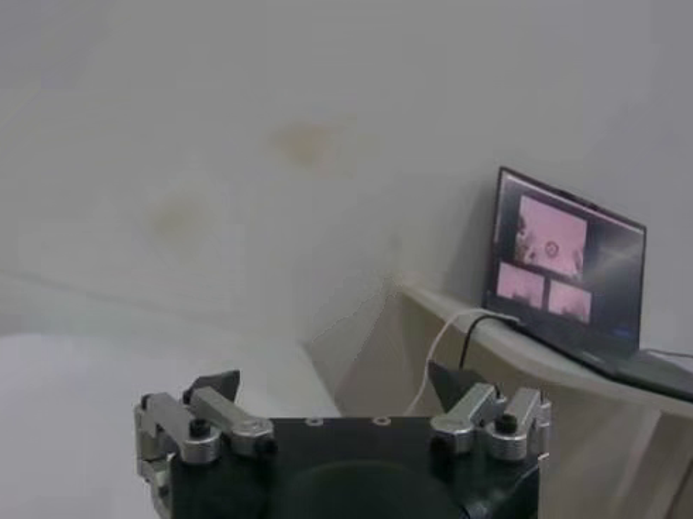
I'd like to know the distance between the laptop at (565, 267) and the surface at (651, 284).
0.315 metres.
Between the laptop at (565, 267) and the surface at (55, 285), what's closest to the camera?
The surface at (55, 285).
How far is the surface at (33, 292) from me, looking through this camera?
0.600 metres.
